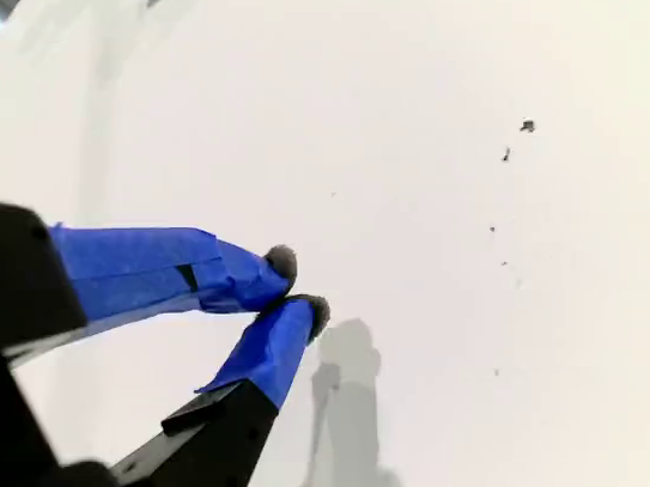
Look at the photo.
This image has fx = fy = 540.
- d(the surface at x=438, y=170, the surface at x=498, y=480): 83 millimeters
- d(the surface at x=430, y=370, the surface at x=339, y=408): 31 millimeters
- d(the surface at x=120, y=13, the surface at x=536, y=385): 348 millimeters
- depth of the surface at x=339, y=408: 153 millimeters
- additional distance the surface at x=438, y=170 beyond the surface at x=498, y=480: 37 millimeters
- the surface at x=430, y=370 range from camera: 138 millimeters
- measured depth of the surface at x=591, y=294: 118 millimeters
